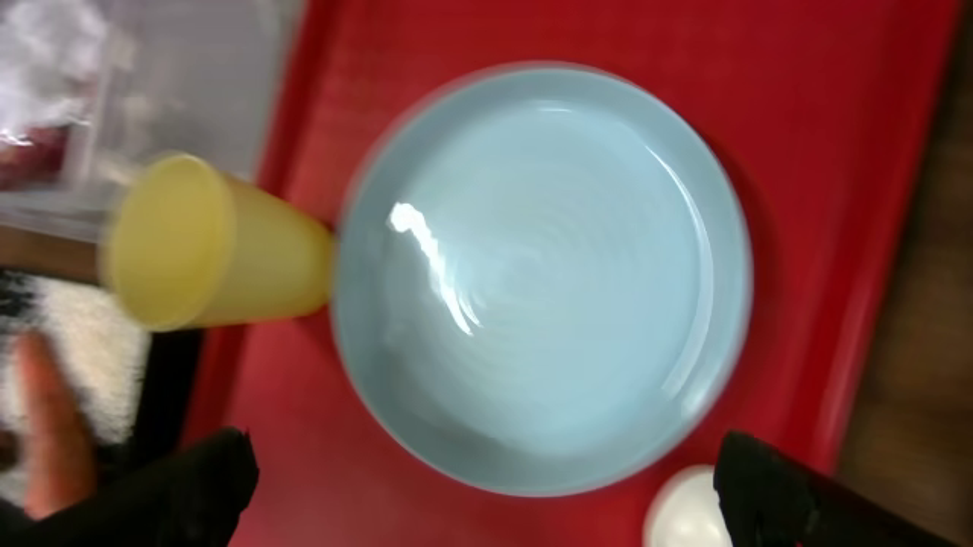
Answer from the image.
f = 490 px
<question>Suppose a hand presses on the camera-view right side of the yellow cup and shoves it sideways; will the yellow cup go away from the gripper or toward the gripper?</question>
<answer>away from the gripper</answer>
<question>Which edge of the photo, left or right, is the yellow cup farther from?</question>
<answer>right</answer>
